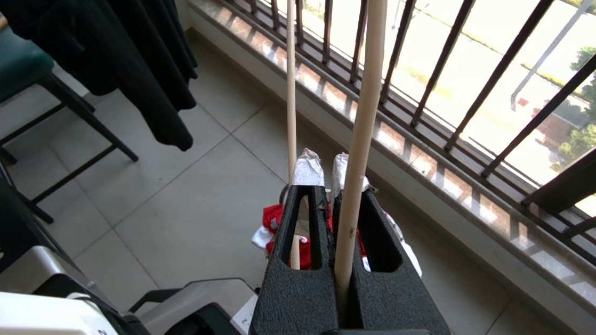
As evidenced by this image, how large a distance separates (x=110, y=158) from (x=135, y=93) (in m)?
0.887

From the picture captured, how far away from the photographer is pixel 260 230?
3.053 feet

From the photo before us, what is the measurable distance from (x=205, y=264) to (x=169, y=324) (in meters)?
0.324

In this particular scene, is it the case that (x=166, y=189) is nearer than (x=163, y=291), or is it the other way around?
(x=163, y=291)

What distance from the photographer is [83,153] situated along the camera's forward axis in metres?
1.475

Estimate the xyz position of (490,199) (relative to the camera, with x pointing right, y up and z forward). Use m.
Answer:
(0.560, -0.093, 1.003)

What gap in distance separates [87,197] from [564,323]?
1719 mm

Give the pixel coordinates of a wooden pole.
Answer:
[361, 118]

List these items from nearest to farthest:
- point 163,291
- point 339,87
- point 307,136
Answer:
point 163,291 → point 339,87 → point 307,136

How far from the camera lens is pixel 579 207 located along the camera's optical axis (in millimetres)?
895

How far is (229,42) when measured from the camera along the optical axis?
1489mm

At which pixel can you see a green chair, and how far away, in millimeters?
(3, 64), 900 millimeters

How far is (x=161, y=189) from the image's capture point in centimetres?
138.3

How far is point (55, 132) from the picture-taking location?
1532 millimetres

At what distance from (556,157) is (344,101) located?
2.049 feet

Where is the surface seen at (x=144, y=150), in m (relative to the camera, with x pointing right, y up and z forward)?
(-0.654, 0.070, 1.473)

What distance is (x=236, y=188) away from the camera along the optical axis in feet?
4.488

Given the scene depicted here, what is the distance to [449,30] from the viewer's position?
2.665 ft
